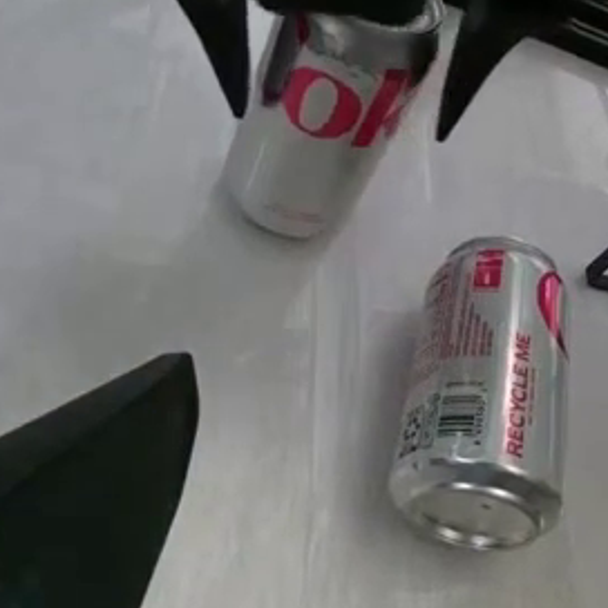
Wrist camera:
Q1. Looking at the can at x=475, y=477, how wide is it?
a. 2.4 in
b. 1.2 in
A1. a

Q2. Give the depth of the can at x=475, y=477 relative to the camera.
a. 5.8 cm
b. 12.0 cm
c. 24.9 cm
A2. c

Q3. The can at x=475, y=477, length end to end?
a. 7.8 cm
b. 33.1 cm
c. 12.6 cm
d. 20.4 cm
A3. c

